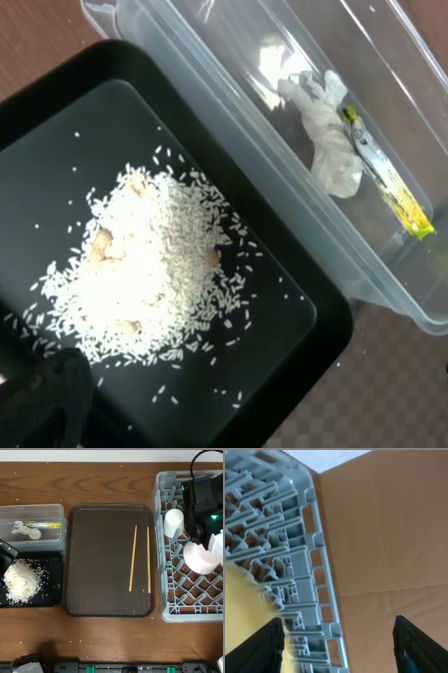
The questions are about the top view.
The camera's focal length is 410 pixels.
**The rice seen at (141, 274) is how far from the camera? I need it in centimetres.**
29.4 cm

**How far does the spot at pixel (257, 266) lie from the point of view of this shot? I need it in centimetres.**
32.1 cm

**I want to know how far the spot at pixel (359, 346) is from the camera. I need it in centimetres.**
34.4 cm

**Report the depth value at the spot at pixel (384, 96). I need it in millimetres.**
312 mm

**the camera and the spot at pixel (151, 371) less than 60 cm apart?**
Yes

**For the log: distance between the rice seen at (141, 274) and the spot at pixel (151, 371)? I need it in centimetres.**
7.0 cm

